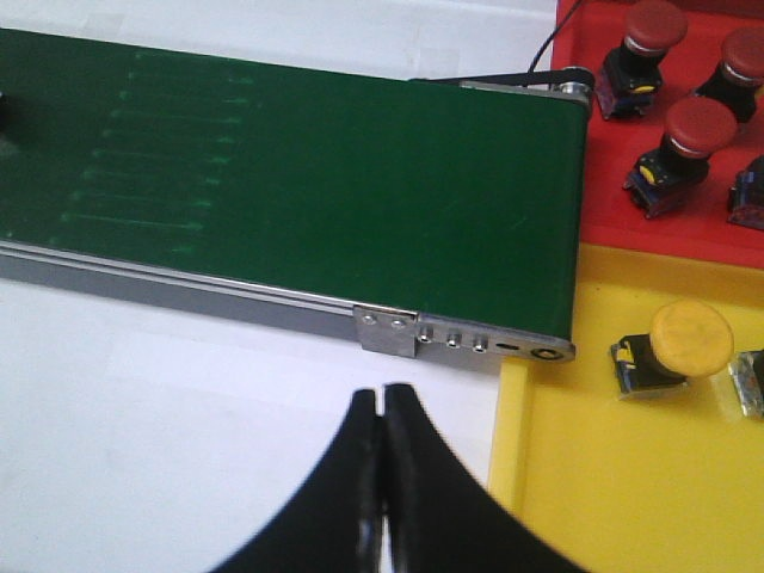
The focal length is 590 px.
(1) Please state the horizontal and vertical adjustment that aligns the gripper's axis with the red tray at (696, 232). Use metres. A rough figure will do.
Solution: right: 0.20 m, down: 0.04 m
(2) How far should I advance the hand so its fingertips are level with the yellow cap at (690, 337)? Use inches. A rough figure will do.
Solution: 6 in
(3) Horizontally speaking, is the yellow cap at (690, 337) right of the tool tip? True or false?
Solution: true
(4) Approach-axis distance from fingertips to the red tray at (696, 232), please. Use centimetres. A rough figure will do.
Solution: 27 cm
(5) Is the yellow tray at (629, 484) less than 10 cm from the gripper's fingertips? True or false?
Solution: false
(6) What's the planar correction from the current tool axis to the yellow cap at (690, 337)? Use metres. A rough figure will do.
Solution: right: 0.14 m, down: 0.06 m
